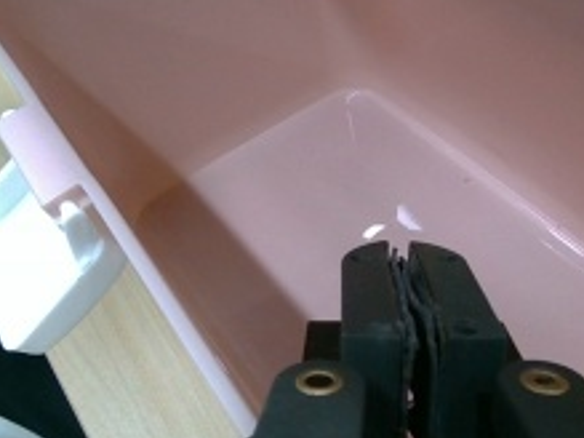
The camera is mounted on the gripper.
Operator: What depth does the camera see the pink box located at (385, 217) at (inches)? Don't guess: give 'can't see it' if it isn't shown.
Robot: 10.1 in.
